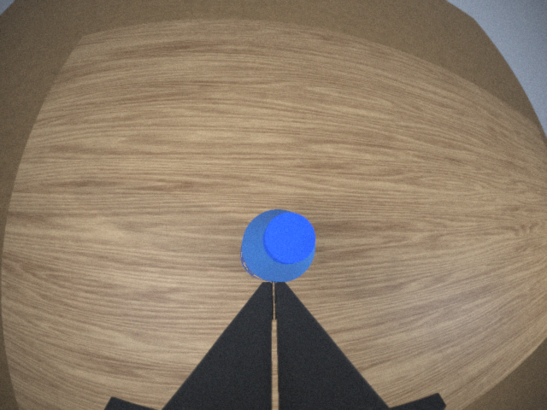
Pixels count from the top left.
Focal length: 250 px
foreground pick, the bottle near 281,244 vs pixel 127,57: bottle near 281,244
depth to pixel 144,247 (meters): 0.238
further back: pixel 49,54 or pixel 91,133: pixel 49,54
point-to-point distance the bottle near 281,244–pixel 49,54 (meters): 2.332
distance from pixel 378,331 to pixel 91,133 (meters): 0.452
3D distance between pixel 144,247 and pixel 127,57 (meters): 0.318
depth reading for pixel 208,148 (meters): 0.282
